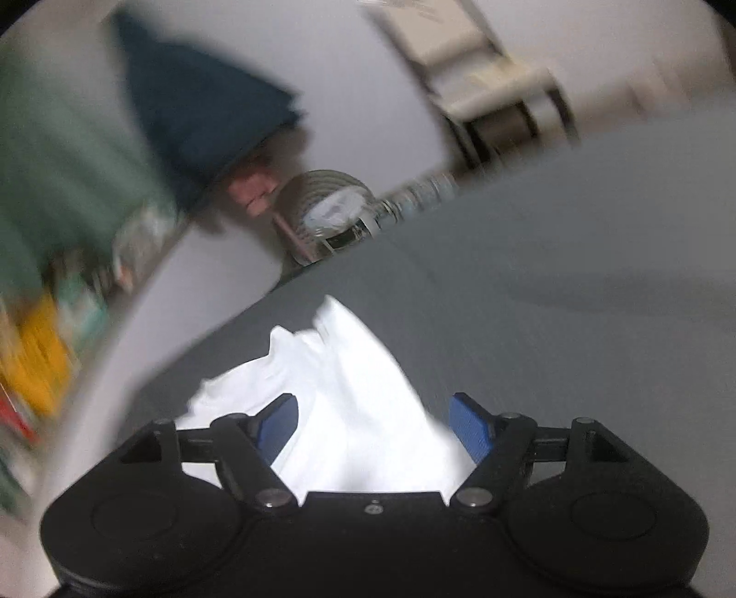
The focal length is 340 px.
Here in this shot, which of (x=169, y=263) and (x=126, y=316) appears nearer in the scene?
(x=126, y=316)

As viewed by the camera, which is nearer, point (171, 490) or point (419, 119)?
point (171, 490)

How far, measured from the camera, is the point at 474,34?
994mm

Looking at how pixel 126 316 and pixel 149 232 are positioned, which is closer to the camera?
pixel 126 316

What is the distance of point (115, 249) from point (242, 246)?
0.548m

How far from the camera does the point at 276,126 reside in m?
1.019

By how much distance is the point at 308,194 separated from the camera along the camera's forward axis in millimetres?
1444

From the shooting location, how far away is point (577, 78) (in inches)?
44.06

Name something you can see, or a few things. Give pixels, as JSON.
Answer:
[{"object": "shirt", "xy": [350, 391]}]

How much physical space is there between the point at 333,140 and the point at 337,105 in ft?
0.546

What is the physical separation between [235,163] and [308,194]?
44.7 cm

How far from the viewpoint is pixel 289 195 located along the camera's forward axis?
142.2 centimetres

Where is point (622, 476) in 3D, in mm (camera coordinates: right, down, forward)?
(52, 33, 53)

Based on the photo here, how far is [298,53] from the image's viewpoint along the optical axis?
1075mm

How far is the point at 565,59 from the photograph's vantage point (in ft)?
3.478

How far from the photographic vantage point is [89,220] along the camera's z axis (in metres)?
0.940

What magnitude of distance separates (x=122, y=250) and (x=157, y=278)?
0.320 m

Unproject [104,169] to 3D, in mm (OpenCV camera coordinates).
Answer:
(-945, -532, 832)
